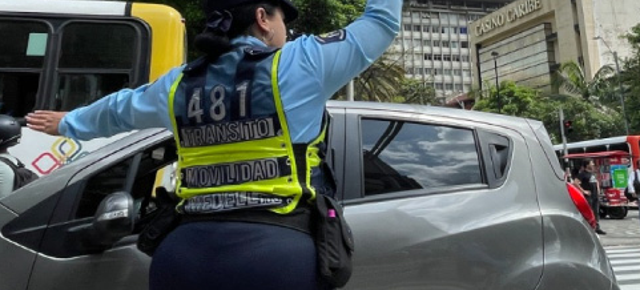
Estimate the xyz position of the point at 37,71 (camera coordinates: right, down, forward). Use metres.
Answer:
(-2.58, -0.69, 6.05)

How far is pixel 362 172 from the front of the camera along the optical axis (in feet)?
9.18

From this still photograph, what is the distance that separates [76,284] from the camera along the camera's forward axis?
247 centimetres

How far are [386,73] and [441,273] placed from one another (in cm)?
2961

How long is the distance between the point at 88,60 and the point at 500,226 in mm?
4624

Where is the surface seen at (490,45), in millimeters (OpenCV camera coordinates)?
(20425, -11882, 76565)

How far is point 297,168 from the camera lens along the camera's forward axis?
1822mm

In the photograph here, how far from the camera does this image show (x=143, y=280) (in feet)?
8.07

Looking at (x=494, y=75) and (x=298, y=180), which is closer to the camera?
(x=298, y=180)

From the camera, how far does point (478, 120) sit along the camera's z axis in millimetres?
3072

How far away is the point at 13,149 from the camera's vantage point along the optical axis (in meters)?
6.06

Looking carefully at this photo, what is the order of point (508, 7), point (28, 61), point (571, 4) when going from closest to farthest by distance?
point (28, 61), point (571, 4), point (508, 7)

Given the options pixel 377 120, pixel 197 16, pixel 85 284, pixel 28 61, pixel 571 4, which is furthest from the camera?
pixel 571 4

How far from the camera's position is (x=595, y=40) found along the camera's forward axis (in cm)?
5845

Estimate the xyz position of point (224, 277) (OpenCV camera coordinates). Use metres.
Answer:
(-0.23, 0.32, 1.64)

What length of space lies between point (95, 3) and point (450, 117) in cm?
453

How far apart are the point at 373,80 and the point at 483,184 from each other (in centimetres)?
2703

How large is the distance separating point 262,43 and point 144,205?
1.11m

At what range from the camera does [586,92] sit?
47.9 m

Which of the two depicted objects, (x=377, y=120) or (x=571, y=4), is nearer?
(x=377, y=120)

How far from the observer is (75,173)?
2.66 m

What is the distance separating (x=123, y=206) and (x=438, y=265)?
4.21ft

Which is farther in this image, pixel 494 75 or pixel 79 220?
pixel 494 75
